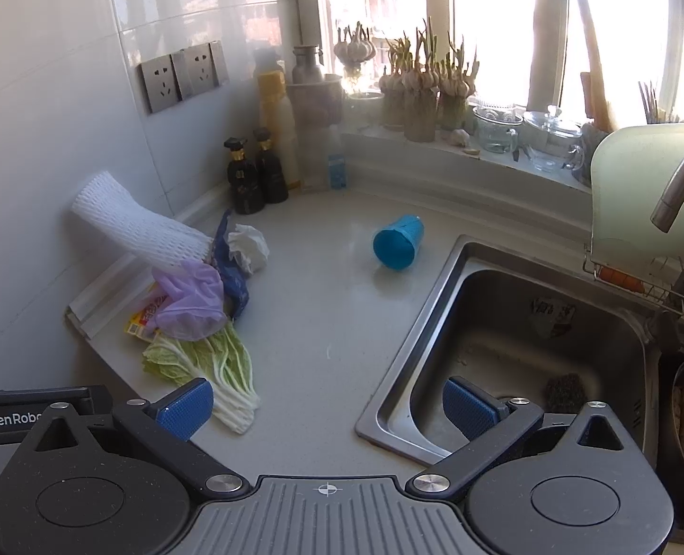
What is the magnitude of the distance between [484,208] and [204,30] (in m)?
0.577

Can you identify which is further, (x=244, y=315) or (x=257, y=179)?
(x=257, y=179)

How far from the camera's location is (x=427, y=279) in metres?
0.501

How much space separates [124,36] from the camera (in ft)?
1.165

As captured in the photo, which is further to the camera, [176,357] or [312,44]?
[312,44]

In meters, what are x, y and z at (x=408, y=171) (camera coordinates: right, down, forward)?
(0.124, -0.197, 0.636)

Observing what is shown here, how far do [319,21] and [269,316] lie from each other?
0.621 meters

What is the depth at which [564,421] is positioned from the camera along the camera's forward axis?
7.5 cm

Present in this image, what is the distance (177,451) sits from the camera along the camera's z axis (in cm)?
6.3

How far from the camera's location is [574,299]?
0.483m

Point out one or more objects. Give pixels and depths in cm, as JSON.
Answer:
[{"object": "tabletop", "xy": [328, 310], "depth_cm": 46.5}]

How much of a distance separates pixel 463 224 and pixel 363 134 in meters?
0.250

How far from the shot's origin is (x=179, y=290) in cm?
43.4

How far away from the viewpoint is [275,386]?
15.17 inches

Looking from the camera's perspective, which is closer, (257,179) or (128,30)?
(128,30)

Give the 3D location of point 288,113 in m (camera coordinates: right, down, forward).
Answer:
(-0.096, -0.308, 0.614)

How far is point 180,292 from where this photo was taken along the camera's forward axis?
1.419 ft

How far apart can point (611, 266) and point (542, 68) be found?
0.366m
